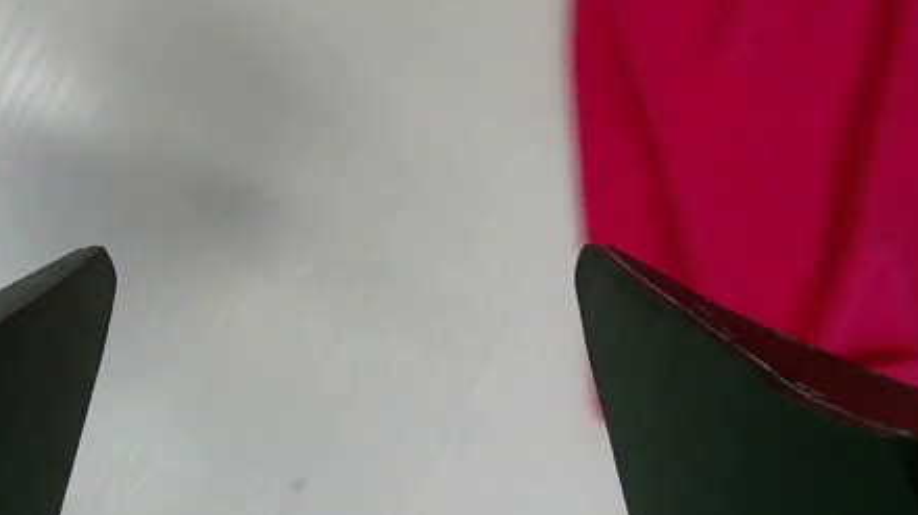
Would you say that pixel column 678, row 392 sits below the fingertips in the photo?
yes
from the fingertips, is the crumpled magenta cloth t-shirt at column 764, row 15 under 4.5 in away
no
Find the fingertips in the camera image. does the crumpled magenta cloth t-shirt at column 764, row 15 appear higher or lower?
higher
